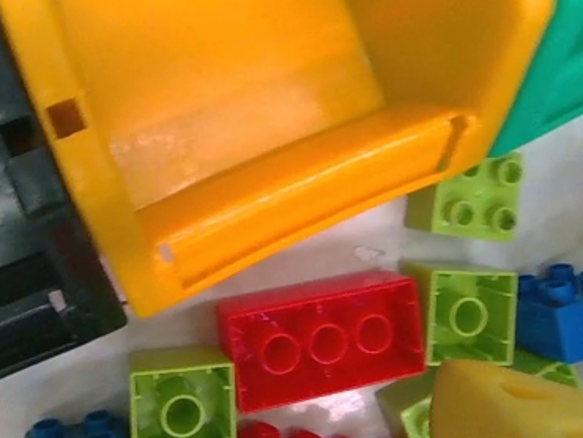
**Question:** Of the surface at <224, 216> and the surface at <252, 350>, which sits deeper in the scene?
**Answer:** the surface at <252, 350>

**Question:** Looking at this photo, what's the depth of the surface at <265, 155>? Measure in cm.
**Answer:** 20.8 cm

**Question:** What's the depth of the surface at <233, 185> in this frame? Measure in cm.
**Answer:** 18.5 cm

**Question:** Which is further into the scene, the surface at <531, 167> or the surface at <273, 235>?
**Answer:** the surface at <531, 167>

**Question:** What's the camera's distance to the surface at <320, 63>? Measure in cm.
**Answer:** 21.5 cm

